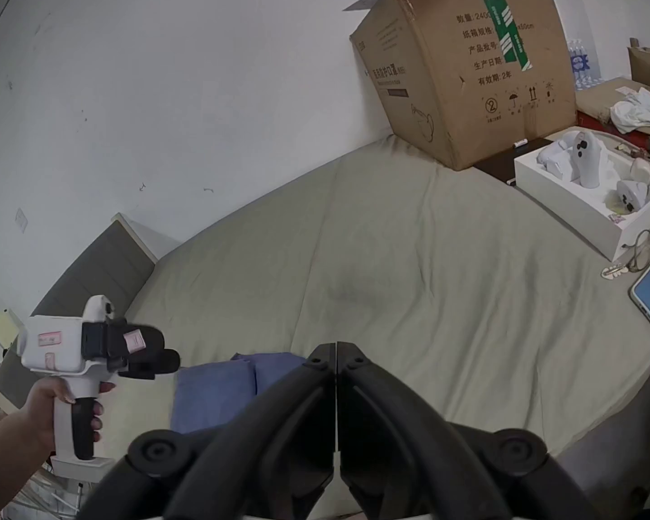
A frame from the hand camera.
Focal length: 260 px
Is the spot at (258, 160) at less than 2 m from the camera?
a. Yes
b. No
a
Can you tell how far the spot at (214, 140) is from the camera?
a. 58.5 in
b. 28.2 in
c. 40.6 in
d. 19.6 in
c
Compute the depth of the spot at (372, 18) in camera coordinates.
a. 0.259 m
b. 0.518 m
b
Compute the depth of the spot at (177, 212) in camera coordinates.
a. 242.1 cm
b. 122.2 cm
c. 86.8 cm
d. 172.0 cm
b
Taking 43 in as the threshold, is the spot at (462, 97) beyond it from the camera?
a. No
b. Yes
a
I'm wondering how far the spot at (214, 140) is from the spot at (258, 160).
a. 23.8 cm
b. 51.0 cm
a
